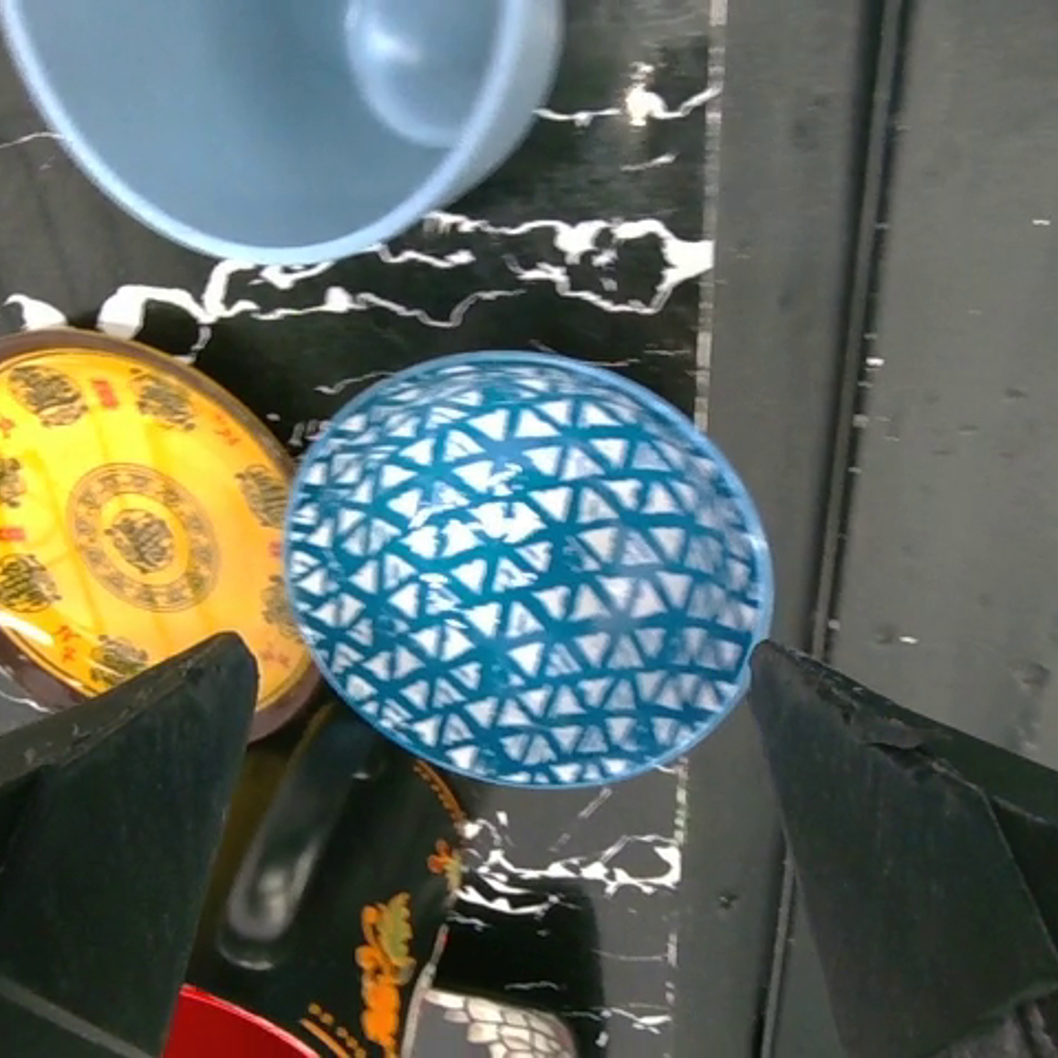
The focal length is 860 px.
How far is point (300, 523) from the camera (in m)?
0.210
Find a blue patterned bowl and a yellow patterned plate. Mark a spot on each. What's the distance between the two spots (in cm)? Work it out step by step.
Blue patterned bowl: at (530, 578), depth ≈ 25.6 cm
Yellow patterned plate: at (100, 497), depth ≈ 28.2 cm
Difference across the image ≈ 14.4 cm
Depth difference = 28.2 - 25.6 = 2.6 cm
Total distance = sqrt(difference across the image^2 + depth difference^2) = sqrt(14.4^2 + 2.6^2) = 14.6 cm
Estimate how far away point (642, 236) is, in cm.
22.0
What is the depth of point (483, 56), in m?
0.206
